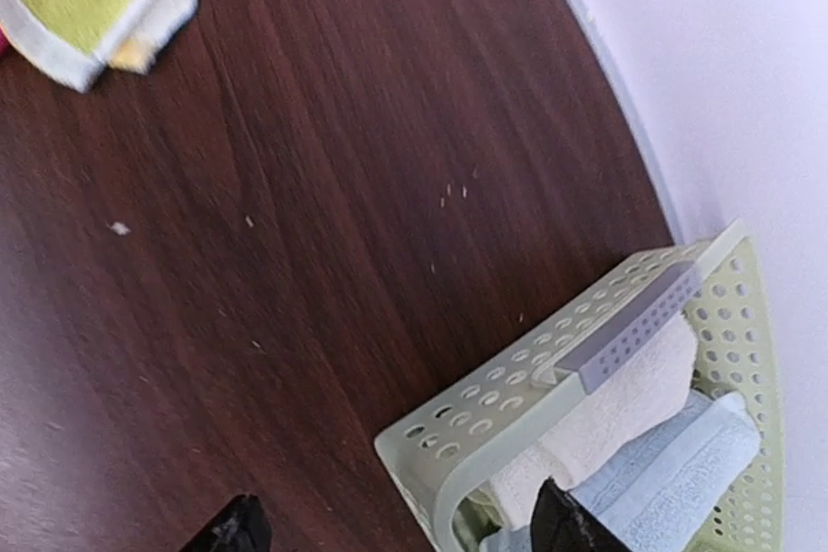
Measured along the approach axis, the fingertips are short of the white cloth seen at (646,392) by 8cm.
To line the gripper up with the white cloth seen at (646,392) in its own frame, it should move 11cm to the right and 3cm down.
